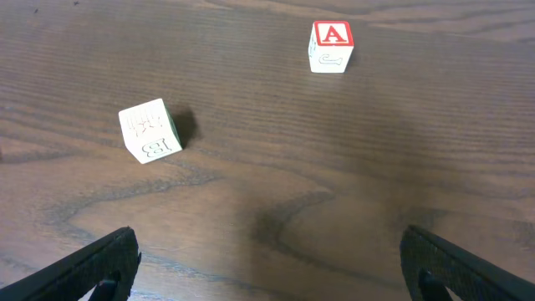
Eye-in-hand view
From the wrist cam's point of view, where is the white block at pixel (147,125) relative to the gripper's aim, horizontally and vertically? Tell me briefly.
=> Translate 0.079 metres to the left and 0.010 metres up.
How far in the gripper's pointing direction does the white block at pixel (147,125) lie beyond the fingertips? Tell me briefly.
=> Something like 0.098 metres.
